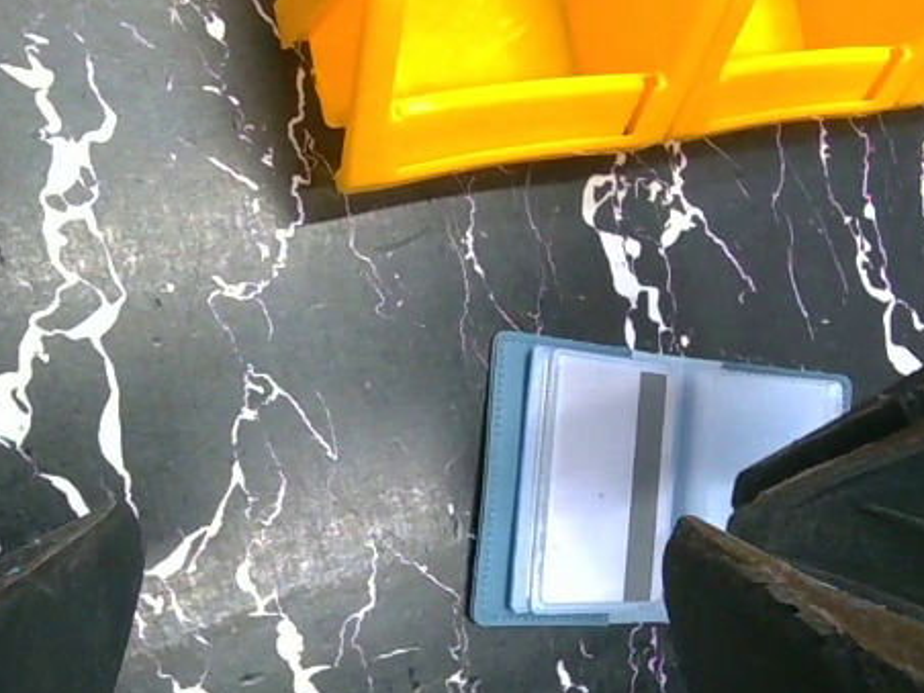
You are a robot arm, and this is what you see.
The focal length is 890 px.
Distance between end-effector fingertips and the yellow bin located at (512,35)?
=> 22.6 cm
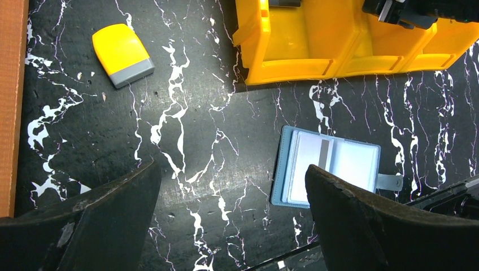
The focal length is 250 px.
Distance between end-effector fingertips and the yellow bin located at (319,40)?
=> 23.9 cm
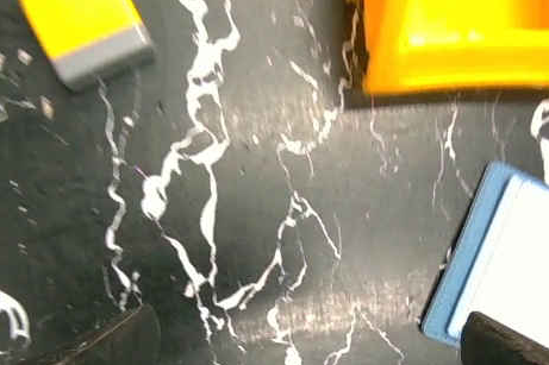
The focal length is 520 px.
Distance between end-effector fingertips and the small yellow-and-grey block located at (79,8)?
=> 17.2 cm
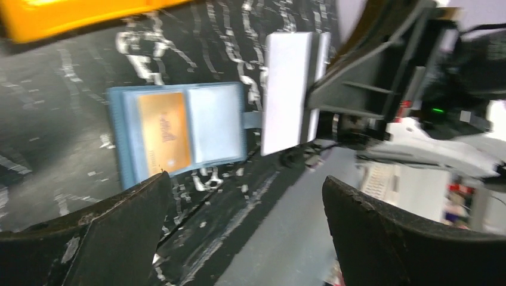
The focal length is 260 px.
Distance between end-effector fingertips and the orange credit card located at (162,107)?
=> 16.0 cm
